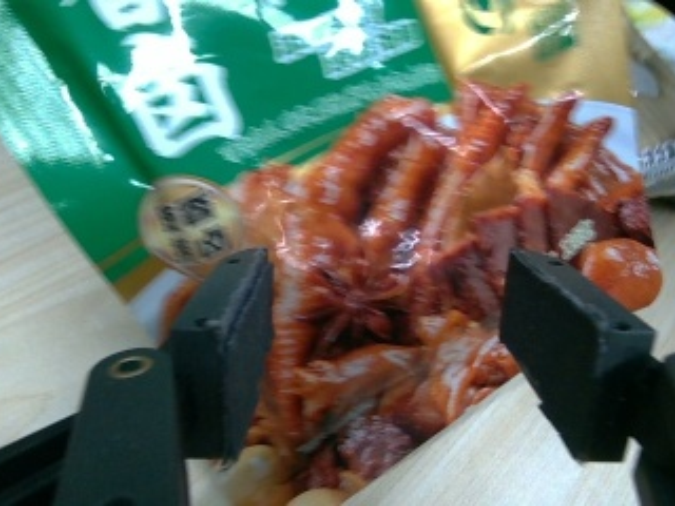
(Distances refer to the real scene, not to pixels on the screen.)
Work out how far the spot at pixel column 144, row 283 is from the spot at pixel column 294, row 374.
Just about 0.047 m.
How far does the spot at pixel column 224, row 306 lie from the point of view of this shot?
Roughly 0.073 m from the viewpoint.
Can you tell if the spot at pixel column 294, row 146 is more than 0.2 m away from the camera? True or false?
False
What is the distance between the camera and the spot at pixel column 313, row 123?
0.129 m or so.
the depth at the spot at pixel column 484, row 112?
0.139 m.
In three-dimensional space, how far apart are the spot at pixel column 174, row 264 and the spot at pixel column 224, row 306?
Straight line: 0.058 m.
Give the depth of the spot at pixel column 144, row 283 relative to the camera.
Close to 0.122 m.
